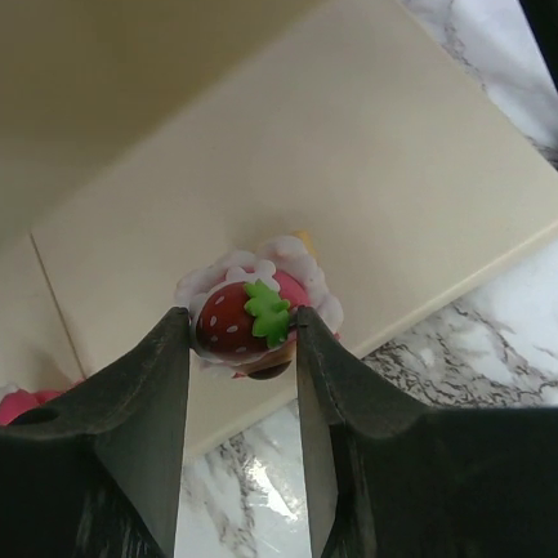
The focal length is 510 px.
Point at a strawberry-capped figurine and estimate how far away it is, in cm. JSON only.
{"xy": [242, 299], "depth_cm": 14.4}
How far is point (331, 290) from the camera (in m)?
0.218
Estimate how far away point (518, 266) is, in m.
0.221
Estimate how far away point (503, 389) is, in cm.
21.2
